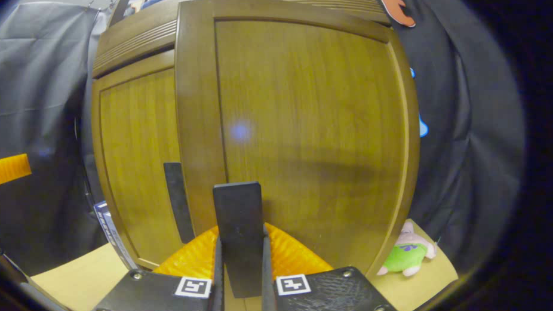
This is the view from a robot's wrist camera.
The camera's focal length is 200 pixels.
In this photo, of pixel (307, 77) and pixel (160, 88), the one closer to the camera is pixel (307, 77).
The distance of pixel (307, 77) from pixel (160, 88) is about 21.4 cm.
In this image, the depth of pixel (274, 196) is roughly 15.4 cm.
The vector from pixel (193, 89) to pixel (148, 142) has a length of 18.1 cm.
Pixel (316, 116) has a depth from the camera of 14.7 cm.
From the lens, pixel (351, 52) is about 13.9 cm away.
